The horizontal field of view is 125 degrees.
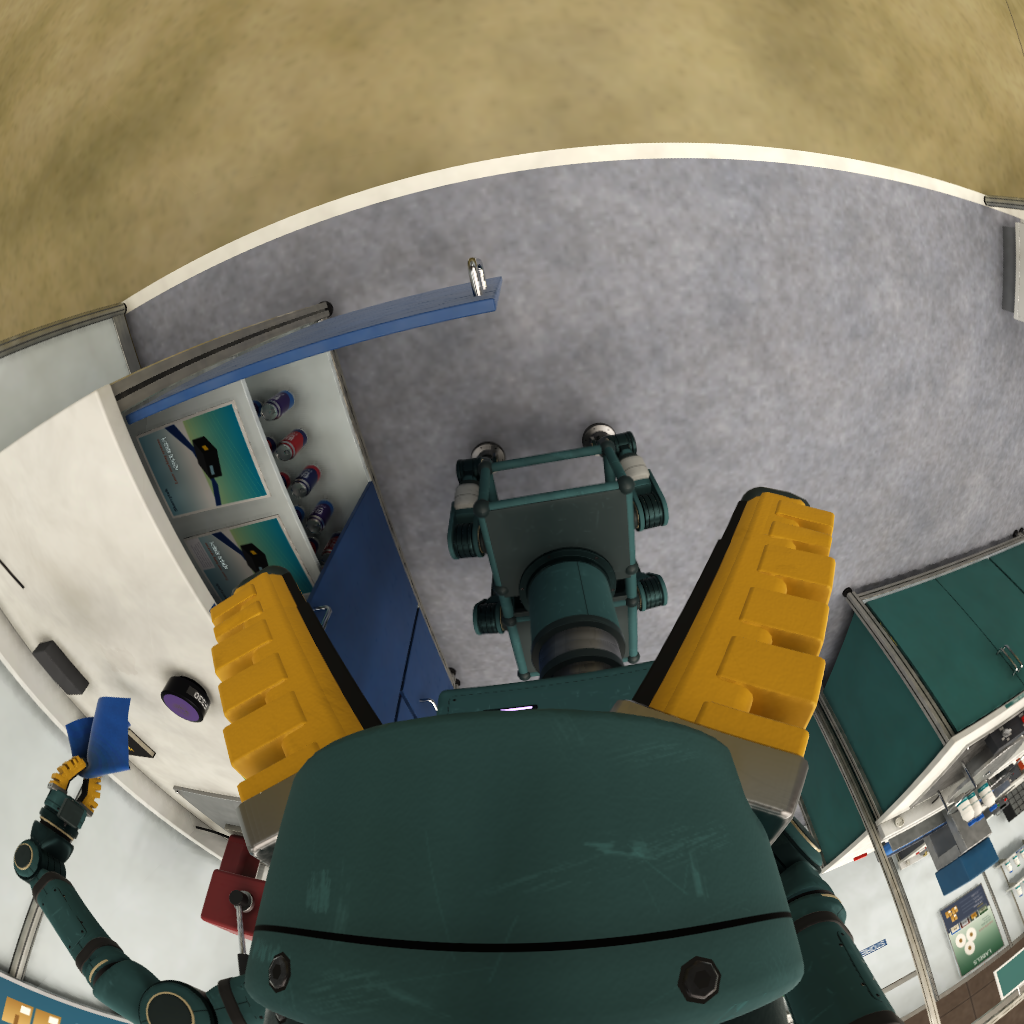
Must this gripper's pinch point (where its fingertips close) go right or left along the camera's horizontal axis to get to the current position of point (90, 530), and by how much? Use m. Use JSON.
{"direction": "left", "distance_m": 0.557}

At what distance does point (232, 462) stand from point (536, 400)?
2.564ft

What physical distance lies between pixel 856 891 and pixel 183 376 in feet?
18.002

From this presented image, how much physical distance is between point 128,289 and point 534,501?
1415mm

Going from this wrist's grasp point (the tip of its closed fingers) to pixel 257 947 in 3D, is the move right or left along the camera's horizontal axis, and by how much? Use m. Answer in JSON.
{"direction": "left", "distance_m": 0.026}

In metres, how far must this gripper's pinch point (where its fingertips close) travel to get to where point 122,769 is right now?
0.785

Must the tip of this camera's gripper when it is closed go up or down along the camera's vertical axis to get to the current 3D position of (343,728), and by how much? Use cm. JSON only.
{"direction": "down", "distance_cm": 1.7}

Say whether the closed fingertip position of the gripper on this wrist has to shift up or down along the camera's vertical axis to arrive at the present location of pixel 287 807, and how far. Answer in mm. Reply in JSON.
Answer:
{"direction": "down", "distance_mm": 19}

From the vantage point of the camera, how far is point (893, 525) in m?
1.474

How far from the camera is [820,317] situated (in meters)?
1.098

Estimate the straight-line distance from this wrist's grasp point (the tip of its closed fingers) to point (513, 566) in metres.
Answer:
0.795

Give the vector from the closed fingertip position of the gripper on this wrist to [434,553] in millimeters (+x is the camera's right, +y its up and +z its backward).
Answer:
(-250, -117, -1379)

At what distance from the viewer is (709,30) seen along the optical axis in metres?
0.687

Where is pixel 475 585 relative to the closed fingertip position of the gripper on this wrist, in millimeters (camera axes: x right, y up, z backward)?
(-123, -230, -1447)

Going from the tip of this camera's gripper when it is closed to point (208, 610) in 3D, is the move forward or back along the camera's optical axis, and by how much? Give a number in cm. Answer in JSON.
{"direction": "forward", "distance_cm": 39.6}

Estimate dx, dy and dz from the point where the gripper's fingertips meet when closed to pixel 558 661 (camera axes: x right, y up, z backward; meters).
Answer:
(0.070, -0.211, -0.574)

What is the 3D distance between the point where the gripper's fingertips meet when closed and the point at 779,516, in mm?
65

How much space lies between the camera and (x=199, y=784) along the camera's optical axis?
0.801 metres

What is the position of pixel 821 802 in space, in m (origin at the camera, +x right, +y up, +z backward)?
(1.641, -1.540, -1.775)

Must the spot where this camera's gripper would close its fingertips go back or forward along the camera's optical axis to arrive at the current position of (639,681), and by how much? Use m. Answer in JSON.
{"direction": "forward", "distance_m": 0.409}
